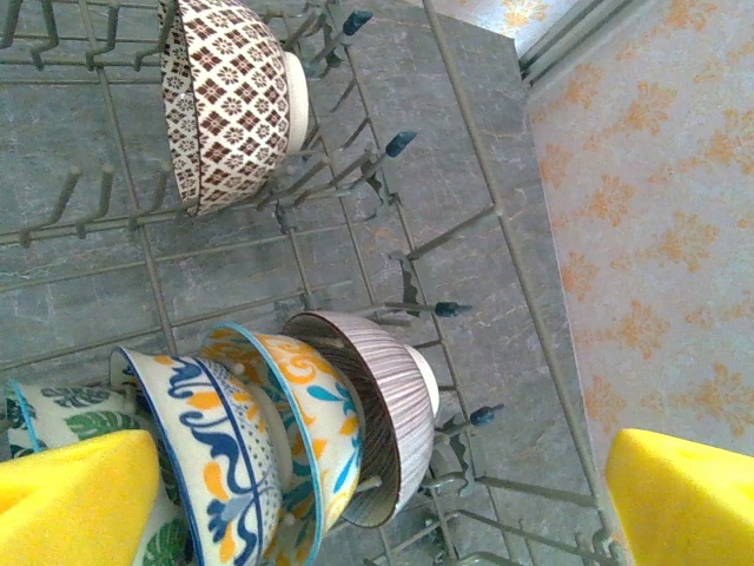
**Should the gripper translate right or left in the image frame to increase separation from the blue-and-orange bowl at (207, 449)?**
Right.

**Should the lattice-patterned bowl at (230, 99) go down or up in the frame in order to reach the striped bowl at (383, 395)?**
Down.

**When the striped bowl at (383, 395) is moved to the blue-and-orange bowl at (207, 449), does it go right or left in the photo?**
Left.

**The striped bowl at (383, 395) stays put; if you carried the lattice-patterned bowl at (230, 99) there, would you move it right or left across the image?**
Right.

